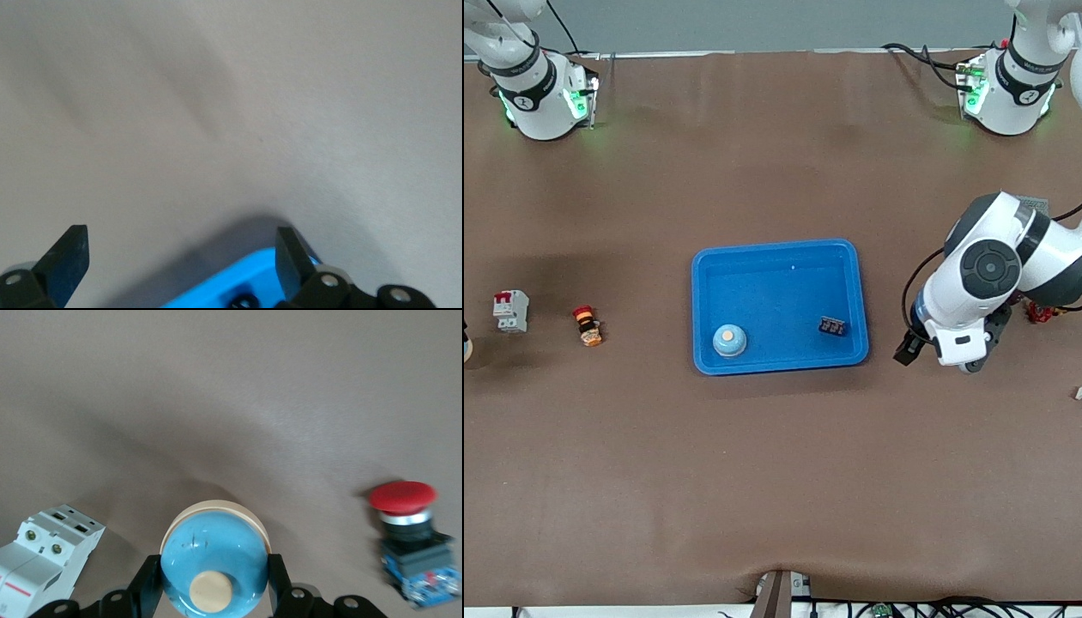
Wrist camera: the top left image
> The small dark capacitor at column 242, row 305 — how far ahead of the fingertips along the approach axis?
About 8.6 cm along the axis.
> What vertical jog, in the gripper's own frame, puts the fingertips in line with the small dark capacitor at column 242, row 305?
Move 9.4 cm down.
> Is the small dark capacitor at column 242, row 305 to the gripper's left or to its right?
I'm going with right.
